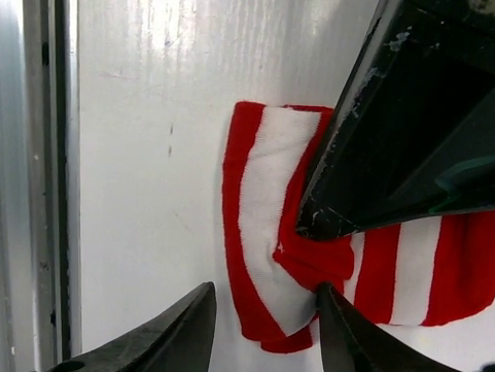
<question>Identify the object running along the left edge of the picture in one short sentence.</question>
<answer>It is a long, silvery metal rail.</answer>
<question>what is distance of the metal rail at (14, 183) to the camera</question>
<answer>0.150 meters</answer>
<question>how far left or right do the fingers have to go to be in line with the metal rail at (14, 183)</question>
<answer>0.094 meters left</answer>
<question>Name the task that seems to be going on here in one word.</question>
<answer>Folding</answer>
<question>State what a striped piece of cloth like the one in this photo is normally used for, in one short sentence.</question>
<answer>A cloth like this is normally used for wiping or drying things.</answer>
